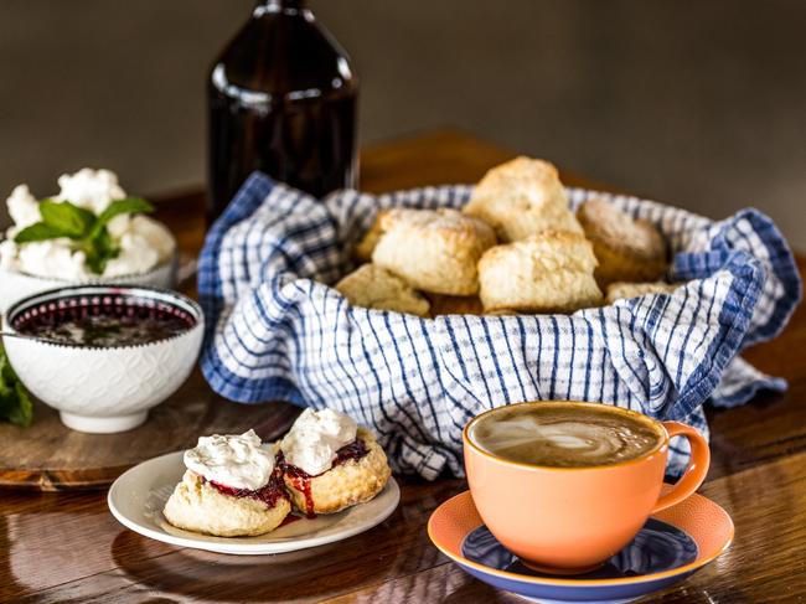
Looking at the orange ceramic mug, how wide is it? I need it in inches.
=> 4.3 inches
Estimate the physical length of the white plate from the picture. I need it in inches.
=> 5.7 inches
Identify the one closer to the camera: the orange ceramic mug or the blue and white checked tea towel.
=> the orange ceramic mug
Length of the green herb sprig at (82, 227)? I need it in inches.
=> 3.5 inches
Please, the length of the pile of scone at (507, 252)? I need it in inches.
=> 7.9 inches
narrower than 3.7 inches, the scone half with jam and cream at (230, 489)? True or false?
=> true
